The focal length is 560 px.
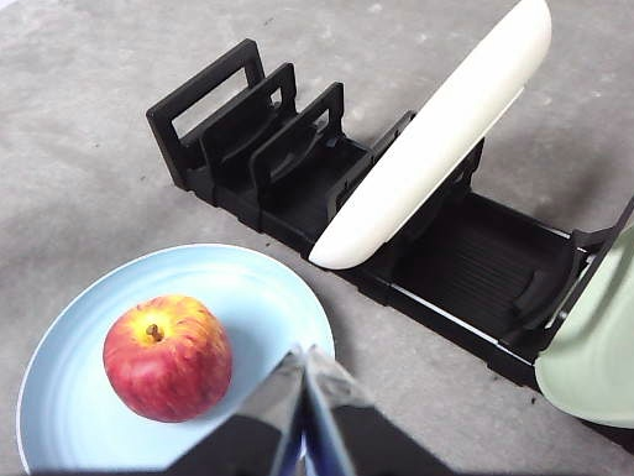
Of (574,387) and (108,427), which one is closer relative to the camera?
(574,387)

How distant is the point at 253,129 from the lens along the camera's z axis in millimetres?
468

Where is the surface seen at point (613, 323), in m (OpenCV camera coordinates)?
(0.179, 0.052, 0.341)

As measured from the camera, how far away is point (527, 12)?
265 millimetres

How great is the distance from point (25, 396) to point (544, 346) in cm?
31.7

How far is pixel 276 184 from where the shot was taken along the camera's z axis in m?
0.45

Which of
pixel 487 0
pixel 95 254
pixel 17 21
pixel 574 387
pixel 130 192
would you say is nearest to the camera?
pixel 574 387

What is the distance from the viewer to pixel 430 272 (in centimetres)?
39.7

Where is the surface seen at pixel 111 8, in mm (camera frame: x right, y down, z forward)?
(-252, -282, 691)

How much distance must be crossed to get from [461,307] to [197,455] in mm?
319

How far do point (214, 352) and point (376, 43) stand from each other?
40.6cm

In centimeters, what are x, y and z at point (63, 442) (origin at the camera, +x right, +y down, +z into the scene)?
(-15.6, 12.6, 33.8)

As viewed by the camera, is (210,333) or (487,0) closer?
(210,333)

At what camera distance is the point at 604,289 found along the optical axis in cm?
35.9

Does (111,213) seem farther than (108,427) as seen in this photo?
Yes

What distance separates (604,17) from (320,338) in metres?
0.46

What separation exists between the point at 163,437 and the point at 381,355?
0.15 metres

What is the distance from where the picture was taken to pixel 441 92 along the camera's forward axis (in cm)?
24.7

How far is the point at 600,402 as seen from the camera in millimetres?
272

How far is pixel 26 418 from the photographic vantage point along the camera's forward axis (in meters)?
0.34

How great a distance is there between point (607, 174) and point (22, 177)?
0.50m

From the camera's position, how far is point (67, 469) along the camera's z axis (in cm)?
32.3

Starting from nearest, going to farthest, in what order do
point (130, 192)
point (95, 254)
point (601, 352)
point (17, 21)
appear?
point (601, 352)
point (95, 254)
point (130, 192)
point (17, 21)
